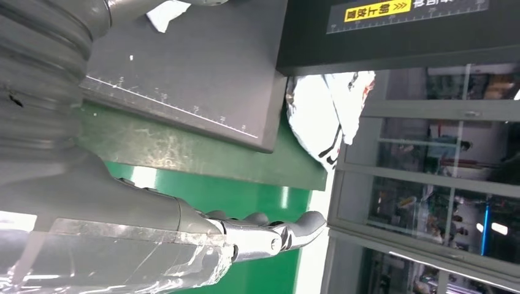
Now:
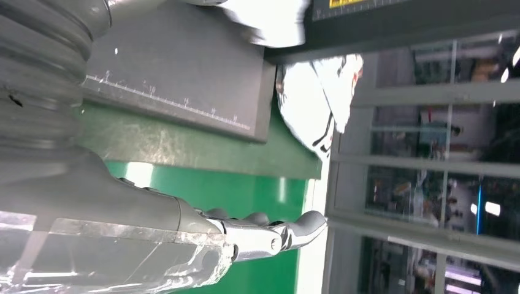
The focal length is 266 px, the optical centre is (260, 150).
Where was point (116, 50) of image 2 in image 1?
[131, 57]
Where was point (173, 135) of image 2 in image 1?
[181, 141]
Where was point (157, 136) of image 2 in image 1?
[165, 142]
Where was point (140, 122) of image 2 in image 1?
[150, 127]
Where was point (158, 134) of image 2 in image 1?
[167, 139]
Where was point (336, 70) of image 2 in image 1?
[348, 83]
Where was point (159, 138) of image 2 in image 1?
[168, 143]
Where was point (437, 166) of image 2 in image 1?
[444, 182]
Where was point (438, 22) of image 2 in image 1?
[453, 44]
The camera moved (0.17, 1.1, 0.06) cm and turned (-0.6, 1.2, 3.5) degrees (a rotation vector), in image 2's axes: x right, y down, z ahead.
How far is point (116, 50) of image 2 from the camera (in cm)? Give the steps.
Match in image 1: (131, 57)
Lens distortion: small
Corrected for the turn = (131, 57) rotated by (0.6, -1.2, -3.5) degrees = (118, 61)
Disparity in y = 61 - 50 = 11 px
Pixels from centre = 61 - 150 = -89 px
Depth = (focal length · move down - pixels from centre · move ahead) / disparity = (266 · 1.1 - (-89) · 0.06) / 11 = (292.6 - (-5.34)) / 11 = 297.94 / 11 = 27.1 cm
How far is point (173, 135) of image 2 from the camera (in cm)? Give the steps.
Match in image 1: (181, 141)
Lens distortion: small
Corrected for the turn = (181, 141) rotated by (0.6, -1.2, -3.5) degrees = (174, 143)
Disparity in y = 143 - 135 = 8 px, too small to triangulate
Depth ≈ 36.7 cm
